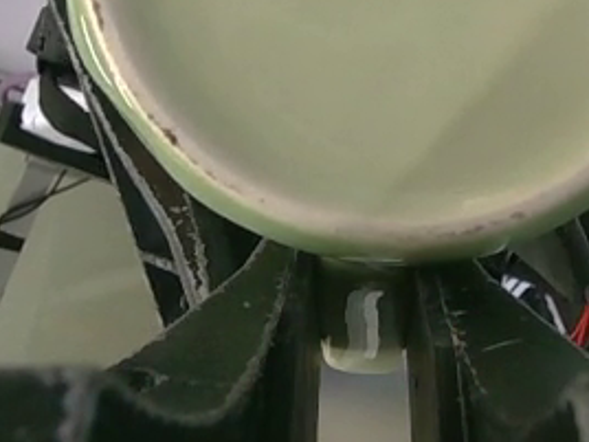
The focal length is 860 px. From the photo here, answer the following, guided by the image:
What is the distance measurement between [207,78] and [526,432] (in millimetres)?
64

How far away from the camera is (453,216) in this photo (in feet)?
0.334

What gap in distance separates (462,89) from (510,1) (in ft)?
0.037

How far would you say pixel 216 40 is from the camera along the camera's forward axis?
0.096 metres

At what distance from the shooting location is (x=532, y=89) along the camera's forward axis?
0.096 m

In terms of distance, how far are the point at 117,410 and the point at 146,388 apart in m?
0.037

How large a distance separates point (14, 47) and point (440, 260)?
72.1cm

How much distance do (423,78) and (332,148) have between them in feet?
0.043

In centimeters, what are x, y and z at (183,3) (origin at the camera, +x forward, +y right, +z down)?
(9.4, -1.2, -2.4)

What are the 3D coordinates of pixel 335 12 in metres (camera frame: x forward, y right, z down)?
(0.094, 0.005, -0.023)

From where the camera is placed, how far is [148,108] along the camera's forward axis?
9.7 centimetres

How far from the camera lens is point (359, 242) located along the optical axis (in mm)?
104

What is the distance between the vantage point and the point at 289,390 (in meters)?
0.074

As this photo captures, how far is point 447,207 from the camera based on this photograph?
0.102m

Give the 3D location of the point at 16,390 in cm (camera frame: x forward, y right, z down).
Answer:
(3.6, -1.1, 0.7)

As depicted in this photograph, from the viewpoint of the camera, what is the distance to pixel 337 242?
0.341 feet

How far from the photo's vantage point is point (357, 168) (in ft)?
0.330
